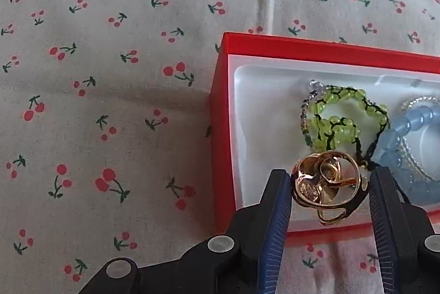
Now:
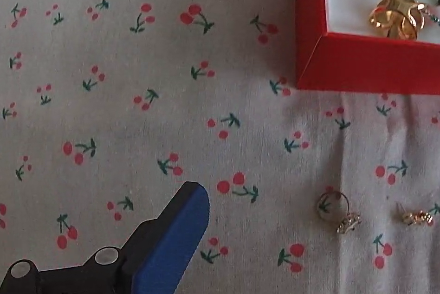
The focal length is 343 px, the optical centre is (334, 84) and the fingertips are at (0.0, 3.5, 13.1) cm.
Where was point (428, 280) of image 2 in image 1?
out of view
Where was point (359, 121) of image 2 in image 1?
[286, 280]
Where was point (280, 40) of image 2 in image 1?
[198, 203]
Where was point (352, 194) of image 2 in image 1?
out of view
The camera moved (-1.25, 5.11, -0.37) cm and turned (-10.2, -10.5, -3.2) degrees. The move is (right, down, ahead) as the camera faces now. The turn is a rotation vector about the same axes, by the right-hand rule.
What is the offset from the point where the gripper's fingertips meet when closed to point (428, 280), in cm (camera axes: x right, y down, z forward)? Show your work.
Same point in image 1: out of view, so can't triangulate
Depth by eye ≈ 15.3 cm
Right of the camera ≈ 4.9 cm
Down from the camera ≈ 10.2 cm
Offset = (right, down, depth) − fingertips = (4.9, 10.2, 15.3) − (0.0, 3.5, 13.1) = (4.9, 6.7, 2.2) cm
Would the fingertips close on that exact spot? no
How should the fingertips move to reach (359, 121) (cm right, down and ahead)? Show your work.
Same point in image 1: (286, 280)
Lens distortion: too large to triangulate
Depth by eye ≈ 17.5 cm
Right of the camera = (x − centre x) × depth / focal length = (359 − 334) × 17.5 / 343 = 1.3 cm
Down from the camera = (y − centre y) × depth / focal length = (121 − 84) × 17.5 / 343 = 1.9 cm
Offset = (right, down, depth) − fingertips = (1.3, 1.9, 17.5) − (0.0, 3.5, 13.1) = (1.3, -1.6, 4.4) cm
Would the fingertips close on that exact spot? no
